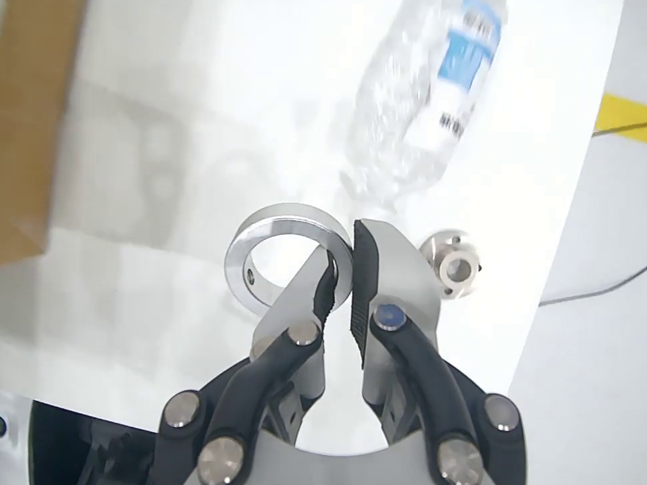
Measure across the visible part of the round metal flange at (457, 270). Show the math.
Physical span ≈ 5.7 cm
Edges: (439, 231), (468, 294)
Span in the image = √((468 − 439)² + (294 − 231)²) = 69 px
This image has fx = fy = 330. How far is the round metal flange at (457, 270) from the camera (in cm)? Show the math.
Depth = focal length × physical span / span in the image = 330 × 5.7 / 69 = 27.3 cm
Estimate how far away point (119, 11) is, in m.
0.240
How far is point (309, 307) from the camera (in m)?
0.092
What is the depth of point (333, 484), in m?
0.055
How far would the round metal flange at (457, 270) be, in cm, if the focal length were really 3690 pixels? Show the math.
Depth = focal length × physical span / span in the image = 3690 × 5.7 / 69 = 304.8 cm
